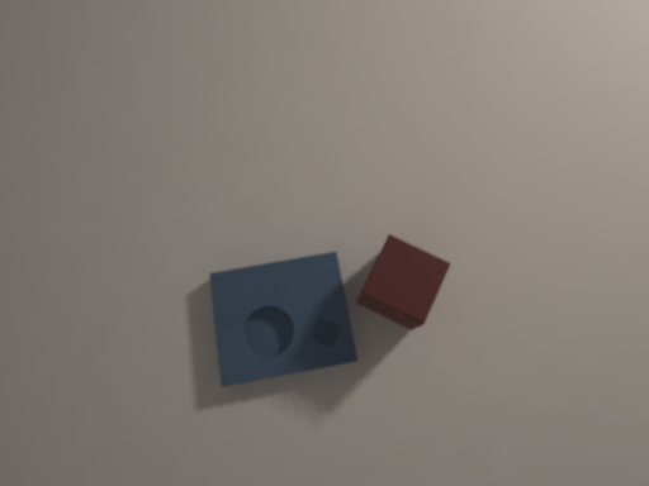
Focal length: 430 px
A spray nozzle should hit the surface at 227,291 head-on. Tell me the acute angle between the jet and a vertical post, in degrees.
0
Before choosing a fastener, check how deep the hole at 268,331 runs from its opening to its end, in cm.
0.7
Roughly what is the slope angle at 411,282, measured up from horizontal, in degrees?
0
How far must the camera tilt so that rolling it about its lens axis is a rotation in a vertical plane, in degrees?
73
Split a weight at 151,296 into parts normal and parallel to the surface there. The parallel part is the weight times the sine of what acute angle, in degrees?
0
